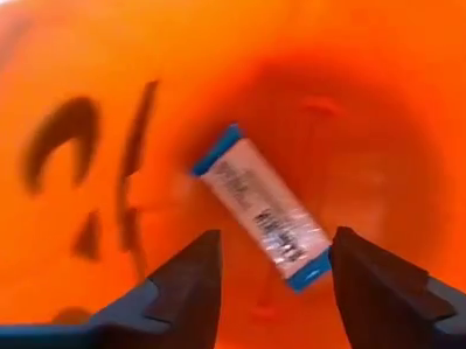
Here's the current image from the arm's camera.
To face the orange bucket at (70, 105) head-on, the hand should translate 5.5 centimeters left and 3.9 centimeters up.
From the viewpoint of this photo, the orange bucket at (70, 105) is 9.7 centimeters away.
